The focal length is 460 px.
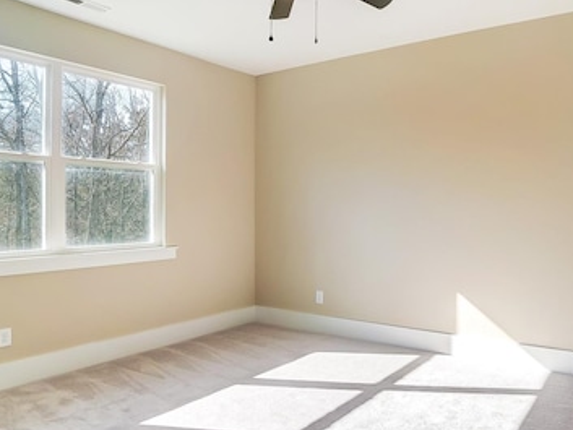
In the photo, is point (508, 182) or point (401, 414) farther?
point (508, 182)

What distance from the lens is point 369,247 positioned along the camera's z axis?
4402 millimetres

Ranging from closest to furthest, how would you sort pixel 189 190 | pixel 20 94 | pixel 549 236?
1. pixel 549 236
2. pixel 20 94
3. pixel 189 190

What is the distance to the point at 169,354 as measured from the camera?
13.9 ft

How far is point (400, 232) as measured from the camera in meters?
4.17

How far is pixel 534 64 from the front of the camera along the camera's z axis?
10.9ft

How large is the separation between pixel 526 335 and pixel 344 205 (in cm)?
210

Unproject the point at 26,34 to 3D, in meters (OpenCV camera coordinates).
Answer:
(-1.81, -1.28, 3.82)

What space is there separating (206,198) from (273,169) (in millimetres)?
790

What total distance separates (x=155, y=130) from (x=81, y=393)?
2330 millimetres

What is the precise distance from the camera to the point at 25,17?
3819 millimetres

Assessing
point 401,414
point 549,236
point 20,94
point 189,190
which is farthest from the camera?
point 189,190

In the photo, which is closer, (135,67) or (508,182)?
(508,182)

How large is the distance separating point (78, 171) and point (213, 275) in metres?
1.59

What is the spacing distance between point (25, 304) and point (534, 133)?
158 inches

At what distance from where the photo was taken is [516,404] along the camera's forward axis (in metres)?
2.70

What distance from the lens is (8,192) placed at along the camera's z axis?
148 inches

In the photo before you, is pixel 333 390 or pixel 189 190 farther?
pixel 189 190

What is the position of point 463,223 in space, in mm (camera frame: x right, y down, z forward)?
(1520, 68, 3724)

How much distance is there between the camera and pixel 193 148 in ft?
15.9

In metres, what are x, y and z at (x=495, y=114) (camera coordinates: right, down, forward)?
(1.71, -0.82, 3.53)

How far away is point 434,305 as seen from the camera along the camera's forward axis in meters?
3.91

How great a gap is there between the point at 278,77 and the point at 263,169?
3.32ft
